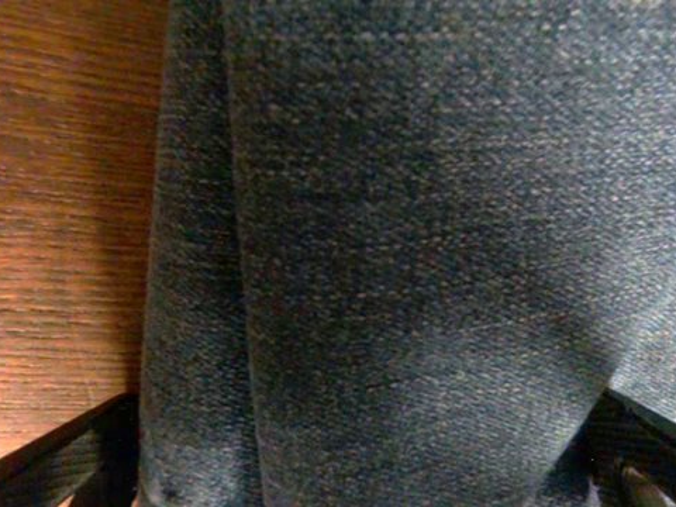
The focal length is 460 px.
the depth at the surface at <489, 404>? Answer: It's about 0.084 meters away.
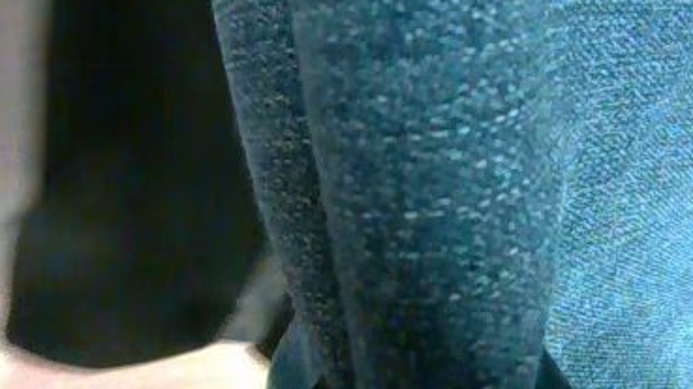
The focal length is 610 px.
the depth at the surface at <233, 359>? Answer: It's about 0.224 meters away.
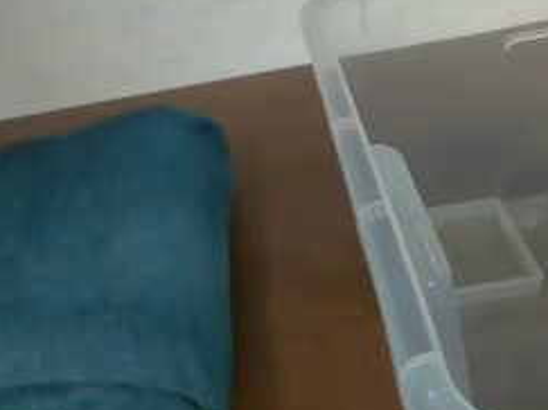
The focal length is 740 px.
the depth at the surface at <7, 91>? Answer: It's about 0.623 meters away.
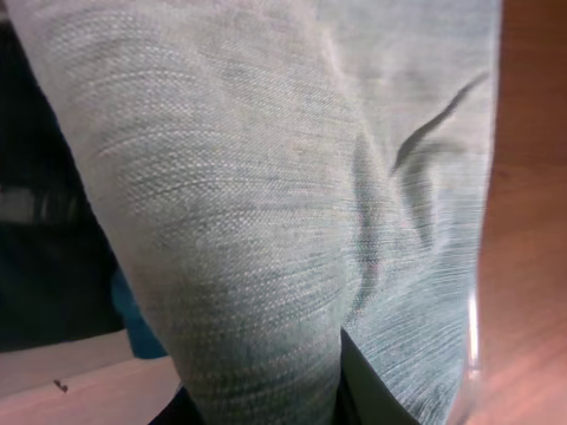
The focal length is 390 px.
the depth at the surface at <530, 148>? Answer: It's about 0.418 meters away.
